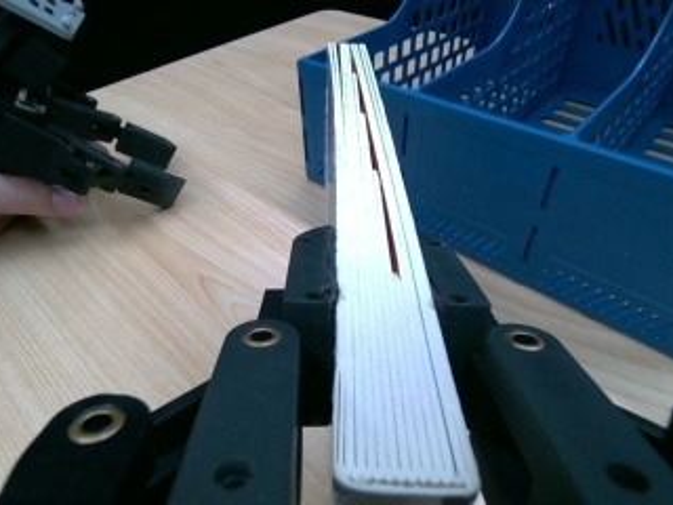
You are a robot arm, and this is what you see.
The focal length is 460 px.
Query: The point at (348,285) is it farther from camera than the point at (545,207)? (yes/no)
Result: No.
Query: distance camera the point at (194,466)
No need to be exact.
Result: About 0.05 meters from the camera.
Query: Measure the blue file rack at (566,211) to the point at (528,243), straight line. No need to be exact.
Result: Straight line: 0.03 meters.
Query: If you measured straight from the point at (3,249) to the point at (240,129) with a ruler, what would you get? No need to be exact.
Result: ~0.20 meters
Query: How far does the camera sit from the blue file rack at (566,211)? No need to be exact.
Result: Depth: 0.22 meters.
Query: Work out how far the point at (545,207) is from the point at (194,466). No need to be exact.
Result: My estimate is 0.22 meters.
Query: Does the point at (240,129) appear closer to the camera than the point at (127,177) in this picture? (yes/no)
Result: No.
